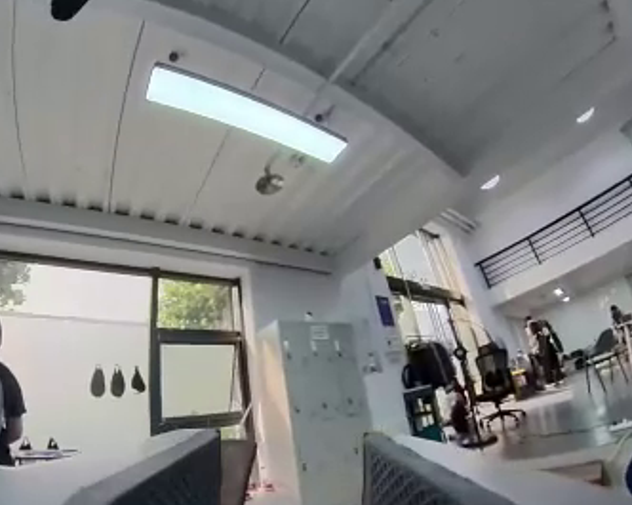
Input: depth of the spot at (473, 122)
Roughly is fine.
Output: 228 cm.
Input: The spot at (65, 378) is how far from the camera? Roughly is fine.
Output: 175 cm.
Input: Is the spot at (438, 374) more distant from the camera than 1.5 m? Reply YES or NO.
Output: YES.
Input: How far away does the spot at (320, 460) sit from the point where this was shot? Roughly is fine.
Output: 194 cm.
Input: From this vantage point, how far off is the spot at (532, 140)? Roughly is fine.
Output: 216 cm.
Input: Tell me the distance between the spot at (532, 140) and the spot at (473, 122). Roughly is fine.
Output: 52 cm.
